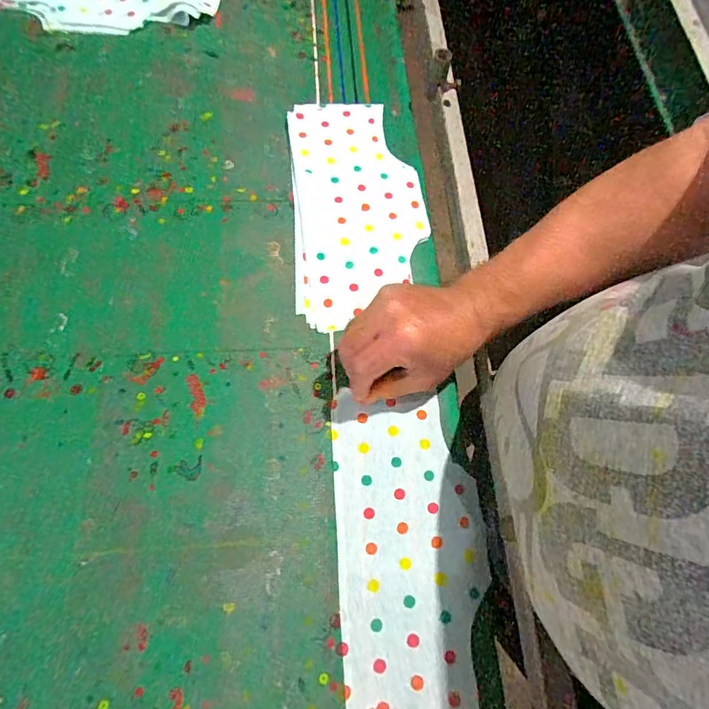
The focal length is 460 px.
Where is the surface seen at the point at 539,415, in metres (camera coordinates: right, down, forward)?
(0.124, 0.041, 0.303)

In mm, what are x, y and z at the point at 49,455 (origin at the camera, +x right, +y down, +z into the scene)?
(-264, 87, 415)

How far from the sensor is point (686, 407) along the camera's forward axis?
21.5 centimetres

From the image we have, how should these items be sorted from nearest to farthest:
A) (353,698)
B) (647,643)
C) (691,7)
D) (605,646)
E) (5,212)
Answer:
(647,643) < (605,646) < (353,698) < (5,212) < (691,7)

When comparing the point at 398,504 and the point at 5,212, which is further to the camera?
the point at 5,212

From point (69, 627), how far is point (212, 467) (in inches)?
6.04

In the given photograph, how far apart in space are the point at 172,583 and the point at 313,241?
34.3 centimetres

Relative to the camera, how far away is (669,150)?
0.337 m

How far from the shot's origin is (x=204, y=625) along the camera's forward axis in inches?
14.79

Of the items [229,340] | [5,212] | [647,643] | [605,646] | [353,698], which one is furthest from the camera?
[5,212]

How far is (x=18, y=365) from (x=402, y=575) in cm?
39.6

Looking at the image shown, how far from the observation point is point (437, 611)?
38.1 centimetres

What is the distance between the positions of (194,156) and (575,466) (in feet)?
1.673

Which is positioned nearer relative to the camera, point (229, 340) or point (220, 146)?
point (229, 340)

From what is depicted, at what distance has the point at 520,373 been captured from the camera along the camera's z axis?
35.1 cm

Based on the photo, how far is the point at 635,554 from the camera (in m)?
0.227

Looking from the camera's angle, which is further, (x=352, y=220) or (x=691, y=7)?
(x=691, y=7)

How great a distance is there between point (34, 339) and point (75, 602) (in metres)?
0.239

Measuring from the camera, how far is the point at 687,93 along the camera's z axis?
783 mm

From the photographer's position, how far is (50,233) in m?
0.497

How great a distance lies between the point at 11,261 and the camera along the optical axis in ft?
1.582

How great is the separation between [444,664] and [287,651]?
0.124 m

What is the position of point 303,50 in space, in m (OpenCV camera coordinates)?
(-0.068, -0.411, 0.617)
